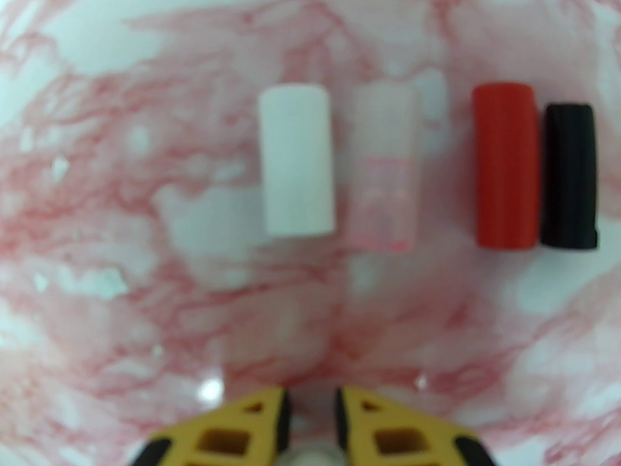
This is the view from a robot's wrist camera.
Looking at this photo's reflection in a mirror, which side of the picture is the black cap at x=569, y=175 on, right or left?
A) right B) left
B
To move the view from the red cap at x=504, y=164 over to the white cap at x=296, y=161, should the frame pan right or left?
A) left B) right
A
If you pull the black cap at x=569, y=175 toward the centre of the photo, on which side of it are you, left or right?
A) left B) right
A
Suppose the white cap at x=296, y=161 stays put and the red cap at x=504, y=164 gets nudged toward it. Seen from the camera, does the red cap at x=504, y=164 slide left or right?
A) right B) left
B
